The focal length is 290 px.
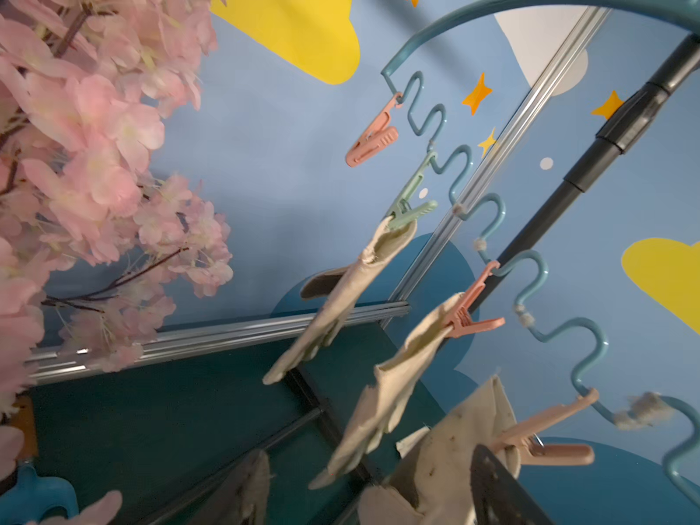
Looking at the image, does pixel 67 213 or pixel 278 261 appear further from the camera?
pixel 278 261

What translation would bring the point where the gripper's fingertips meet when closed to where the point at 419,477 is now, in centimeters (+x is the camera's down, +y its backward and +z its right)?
(6.6, -7.8, 3.6)

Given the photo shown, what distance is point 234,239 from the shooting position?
456 mm

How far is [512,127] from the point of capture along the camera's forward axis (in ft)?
2.223

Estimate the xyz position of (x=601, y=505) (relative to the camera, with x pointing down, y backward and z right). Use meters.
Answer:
(0.492, -0.563, 0.548)

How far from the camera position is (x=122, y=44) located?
16.2 centimetres

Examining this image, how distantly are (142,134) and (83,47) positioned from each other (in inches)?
1.49

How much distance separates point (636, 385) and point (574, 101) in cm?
55.5

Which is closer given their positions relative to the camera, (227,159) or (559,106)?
(227,159)

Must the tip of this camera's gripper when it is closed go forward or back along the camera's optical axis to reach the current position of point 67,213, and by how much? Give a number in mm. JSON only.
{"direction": "forward", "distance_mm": 65}

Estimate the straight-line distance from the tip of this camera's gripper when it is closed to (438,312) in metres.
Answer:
0.142

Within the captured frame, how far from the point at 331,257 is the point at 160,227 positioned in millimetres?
363

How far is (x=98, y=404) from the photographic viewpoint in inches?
16.79

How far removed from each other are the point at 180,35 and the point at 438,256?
748 millimetres

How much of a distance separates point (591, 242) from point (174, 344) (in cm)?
81.0

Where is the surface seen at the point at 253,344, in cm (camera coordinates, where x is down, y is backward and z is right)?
(16.0, -61.0, -19.7)

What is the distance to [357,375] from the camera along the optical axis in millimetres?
692

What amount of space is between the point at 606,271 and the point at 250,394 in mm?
737

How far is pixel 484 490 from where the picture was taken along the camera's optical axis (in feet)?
0.233

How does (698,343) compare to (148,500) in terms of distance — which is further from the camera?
(698,343)

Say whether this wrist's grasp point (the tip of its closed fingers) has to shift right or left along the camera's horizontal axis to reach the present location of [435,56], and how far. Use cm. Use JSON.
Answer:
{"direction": "right", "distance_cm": 12.3}

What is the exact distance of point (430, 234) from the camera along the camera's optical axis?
0.822 m

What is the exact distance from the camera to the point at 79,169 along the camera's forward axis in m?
0.152

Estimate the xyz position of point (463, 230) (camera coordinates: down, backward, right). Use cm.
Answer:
(-7.6, -77.9, 30.6)

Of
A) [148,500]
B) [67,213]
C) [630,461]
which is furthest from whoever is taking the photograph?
[630,461]

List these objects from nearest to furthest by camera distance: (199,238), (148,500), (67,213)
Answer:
(67,213) → (199,238) → (148,500)

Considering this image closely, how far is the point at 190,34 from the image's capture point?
184mm
